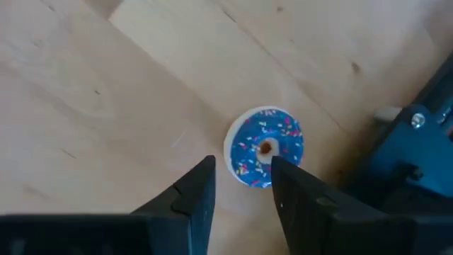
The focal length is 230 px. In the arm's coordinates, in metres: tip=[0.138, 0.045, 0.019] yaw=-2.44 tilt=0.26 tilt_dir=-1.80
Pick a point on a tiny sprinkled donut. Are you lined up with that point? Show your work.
Tiny sprinkled donut: pixel (265, 137)
Going straight down, the gripper lands at: (238, 154)
Error right in the image: about 0.016 m
Error up in the image: about 0.009 m
Image right, in the arm's axes = (cos(yaw), sin(yaw)) = (cos(-2.44), sin(-2.44)) = (-0.764, -0.645)
Image up, in the arm's axes = (-sin(yaw), cos(yaw)) = (0.645, -0.764)
Move = error right * image right + error up * image up = 0.016 * (-0.764, -0.645) + 0.009 * (0.645, -0.764) = (-0.006, -0.017) m
Goal = tip + move = (0.138, 0.045) + (-0.006, -0.017) = (0.132, 0.028) m
Length of the move = sqrt((-0.006)^2 + (-0.017)^2) = 0.018 m
Lined up (within 0.02 m)? 0.018 < 0.02, so yes
